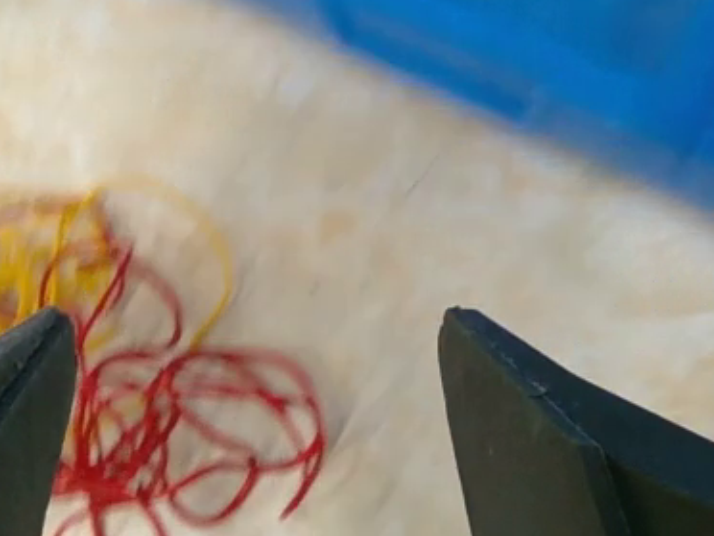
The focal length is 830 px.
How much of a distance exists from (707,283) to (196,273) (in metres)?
0.162

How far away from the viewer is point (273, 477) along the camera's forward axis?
0.265m

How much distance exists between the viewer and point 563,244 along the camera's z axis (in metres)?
0.265

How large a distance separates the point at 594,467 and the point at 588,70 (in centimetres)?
15.7

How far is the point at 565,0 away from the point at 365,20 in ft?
0.260

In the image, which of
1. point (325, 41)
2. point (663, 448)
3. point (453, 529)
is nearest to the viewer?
point (663, 448)

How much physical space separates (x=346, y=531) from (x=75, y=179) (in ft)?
0.530

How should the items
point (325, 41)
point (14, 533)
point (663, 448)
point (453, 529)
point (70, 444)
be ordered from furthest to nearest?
point (325, 41) → point (70, 444) → point (453, 529) → point (14, 533) → point (663, 448)

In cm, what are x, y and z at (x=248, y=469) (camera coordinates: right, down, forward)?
(-3.5, 6.4, 26.6)

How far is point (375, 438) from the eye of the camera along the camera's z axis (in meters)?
0.261

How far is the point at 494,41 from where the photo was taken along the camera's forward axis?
0.743 ft

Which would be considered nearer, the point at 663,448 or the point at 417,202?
the point at 663,448

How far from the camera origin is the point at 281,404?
10.63 inches

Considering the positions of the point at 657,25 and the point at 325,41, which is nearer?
the point at 657,25

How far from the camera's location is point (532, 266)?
26.5cm

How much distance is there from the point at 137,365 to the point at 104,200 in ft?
0.213

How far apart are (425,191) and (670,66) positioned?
9.7 cm

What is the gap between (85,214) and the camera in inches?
11.88

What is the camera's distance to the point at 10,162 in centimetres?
31.6

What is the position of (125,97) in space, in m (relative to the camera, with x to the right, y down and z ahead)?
(-0.090, -0.066, 0.313)

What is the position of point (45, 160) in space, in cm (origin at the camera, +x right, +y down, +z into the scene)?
(-12.2, -4.2, 31.3)

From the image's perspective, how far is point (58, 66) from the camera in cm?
32.4
